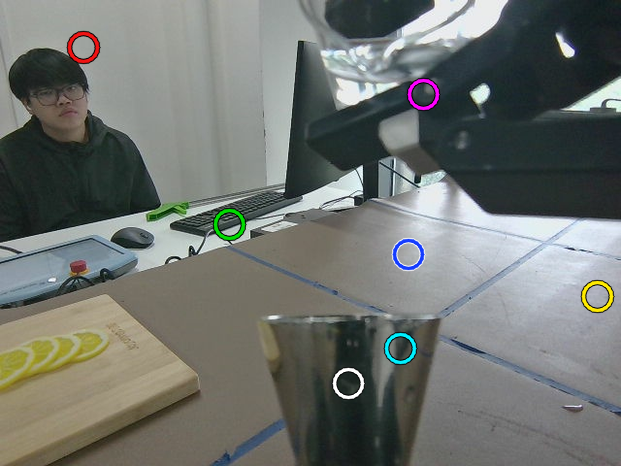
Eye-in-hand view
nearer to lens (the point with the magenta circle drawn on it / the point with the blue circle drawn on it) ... The point with the magenta circle drawn on it.
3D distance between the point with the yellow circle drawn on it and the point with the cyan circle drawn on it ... 593 mm.
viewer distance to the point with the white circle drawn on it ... 119 mm.
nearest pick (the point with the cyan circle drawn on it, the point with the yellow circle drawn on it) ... The point with the cyan circle drawn on it.
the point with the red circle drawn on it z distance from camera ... 2305 mm.
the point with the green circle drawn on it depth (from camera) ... 1235 mm.
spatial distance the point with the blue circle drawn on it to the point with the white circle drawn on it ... 646 mm.
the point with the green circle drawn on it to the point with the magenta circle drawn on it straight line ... 1149 mm.
